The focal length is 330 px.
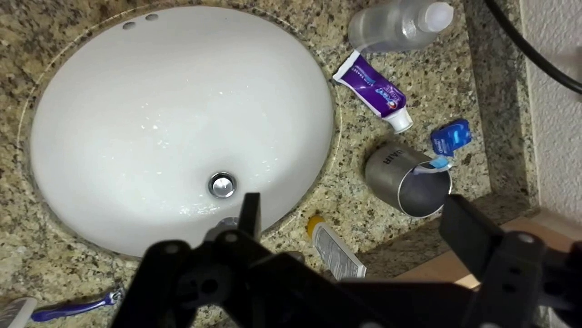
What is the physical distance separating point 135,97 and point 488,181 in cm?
59.8

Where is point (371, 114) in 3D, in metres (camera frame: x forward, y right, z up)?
(0.506, 0.123, 0.078)

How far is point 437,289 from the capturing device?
9.4 cm

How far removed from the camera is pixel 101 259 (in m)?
0.464

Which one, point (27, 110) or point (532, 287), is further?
point (27, 110)

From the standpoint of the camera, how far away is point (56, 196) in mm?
449

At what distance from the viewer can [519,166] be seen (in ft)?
1.769

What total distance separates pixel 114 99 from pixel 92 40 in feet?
0.245

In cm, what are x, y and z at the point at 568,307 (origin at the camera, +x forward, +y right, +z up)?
(11.3, 9.4, -4.8)

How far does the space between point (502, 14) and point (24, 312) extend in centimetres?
75.4

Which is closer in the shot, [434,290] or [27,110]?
[434,290]

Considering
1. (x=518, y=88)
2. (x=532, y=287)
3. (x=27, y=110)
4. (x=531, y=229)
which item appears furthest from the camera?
(x=531, y=229)

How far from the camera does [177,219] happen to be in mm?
502

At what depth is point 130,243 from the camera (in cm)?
48.5

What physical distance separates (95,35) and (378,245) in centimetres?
51.4

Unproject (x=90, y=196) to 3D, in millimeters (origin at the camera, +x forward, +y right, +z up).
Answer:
(465, -280, -43)

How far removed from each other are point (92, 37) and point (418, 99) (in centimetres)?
45.7

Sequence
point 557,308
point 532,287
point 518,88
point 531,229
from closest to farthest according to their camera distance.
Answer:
point 532,287, point 557,308, point 518,88, point 531,229

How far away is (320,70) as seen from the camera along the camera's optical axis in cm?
48.5

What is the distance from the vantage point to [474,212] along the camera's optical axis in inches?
5.34

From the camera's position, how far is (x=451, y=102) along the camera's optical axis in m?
0.536

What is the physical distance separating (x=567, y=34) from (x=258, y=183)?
46.2cm

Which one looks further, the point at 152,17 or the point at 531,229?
the point at 531,229
